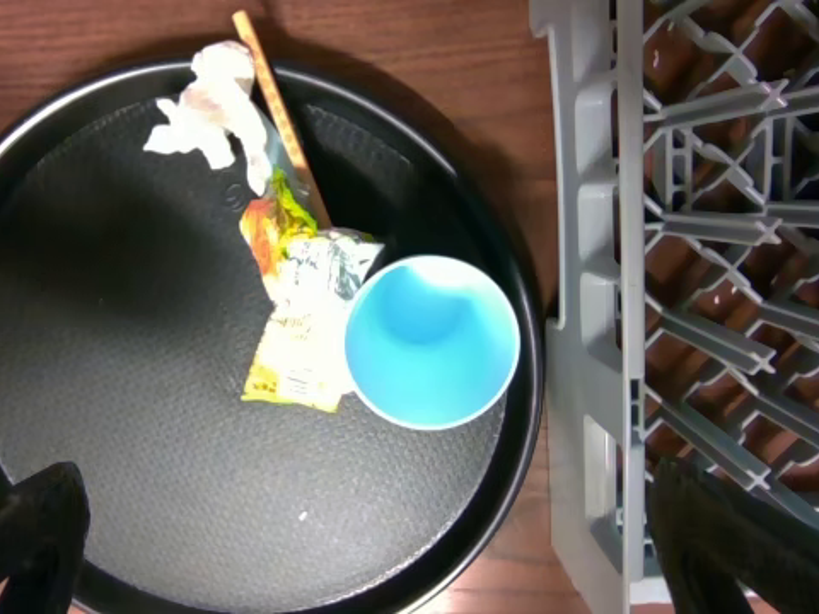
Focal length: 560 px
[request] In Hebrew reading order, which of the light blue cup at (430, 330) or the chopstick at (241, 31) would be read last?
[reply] the chopstick
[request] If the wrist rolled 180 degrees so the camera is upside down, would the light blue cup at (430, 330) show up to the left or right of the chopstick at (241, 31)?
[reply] left
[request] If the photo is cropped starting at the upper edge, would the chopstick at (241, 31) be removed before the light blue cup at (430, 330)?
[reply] yes
